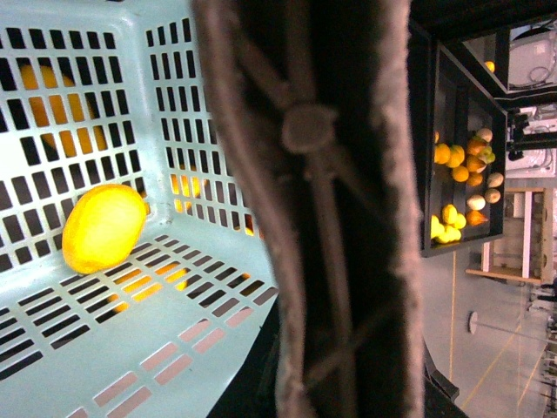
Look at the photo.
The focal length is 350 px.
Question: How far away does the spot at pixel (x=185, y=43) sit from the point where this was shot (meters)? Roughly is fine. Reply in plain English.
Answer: From the lens, the spot at pixel (x=185, y=43) is about 0.28 m away.

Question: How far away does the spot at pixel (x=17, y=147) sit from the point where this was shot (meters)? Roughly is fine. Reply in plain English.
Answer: From the lens, the spot at pixel (x=17, y=147) is about 0.26 m away.

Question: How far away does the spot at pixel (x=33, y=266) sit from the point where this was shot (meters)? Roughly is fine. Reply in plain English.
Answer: From the lens, the spot at pixel (x=33, y=266) is about 0.28 m away.

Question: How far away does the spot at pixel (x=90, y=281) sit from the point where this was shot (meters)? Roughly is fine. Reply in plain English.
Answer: From the lens, the spot at pixel (x=90, y=281) is about 0.30 m away.

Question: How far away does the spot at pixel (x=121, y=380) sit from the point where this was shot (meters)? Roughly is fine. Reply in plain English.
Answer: From the lens, the spot at pixel (x=121, y=380) is about 0.21 m away.

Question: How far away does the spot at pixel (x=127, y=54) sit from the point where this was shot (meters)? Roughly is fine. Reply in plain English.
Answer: From the lens, the spot at pixel (x=127, y=54) is about 0.30 m away.

